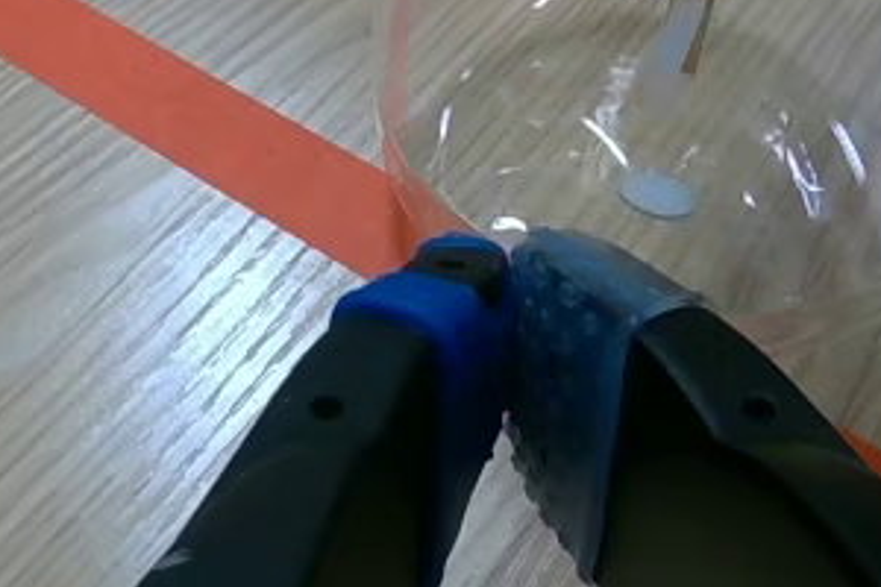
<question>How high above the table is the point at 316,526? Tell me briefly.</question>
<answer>It's 8.1cm up.</answer>
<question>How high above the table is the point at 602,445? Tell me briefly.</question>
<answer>Its height is 5.8cm.</answer>
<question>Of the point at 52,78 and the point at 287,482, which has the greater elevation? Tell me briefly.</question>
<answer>The point at 287,482 is higher.</answer>
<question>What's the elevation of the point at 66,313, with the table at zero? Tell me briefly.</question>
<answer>Its height is 0.0cm.</answer>
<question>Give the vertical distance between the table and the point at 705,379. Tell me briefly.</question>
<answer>It's 7.3cm up.</answer>
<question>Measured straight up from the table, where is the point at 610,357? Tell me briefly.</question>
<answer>Its height is 6.6cm.</answer>
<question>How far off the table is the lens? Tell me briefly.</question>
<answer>The camera is at 15.4cm.</answer>
